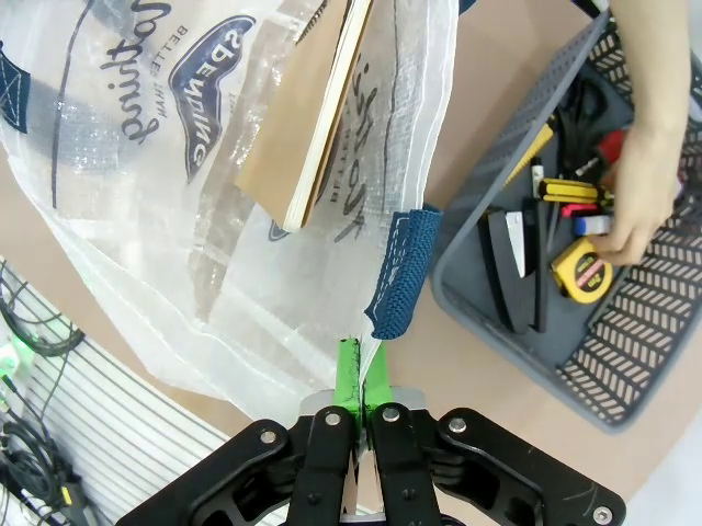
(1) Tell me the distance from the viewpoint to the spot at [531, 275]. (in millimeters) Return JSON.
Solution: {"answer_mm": 360}
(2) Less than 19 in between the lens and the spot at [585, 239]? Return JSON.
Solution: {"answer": true}
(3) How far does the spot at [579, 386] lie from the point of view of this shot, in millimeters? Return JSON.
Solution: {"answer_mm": 339}
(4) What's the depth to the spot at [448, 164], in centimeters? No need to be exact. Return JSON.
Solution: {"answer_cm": 35}
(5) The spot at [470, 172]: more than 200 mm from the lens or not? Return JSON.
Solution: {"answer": true}
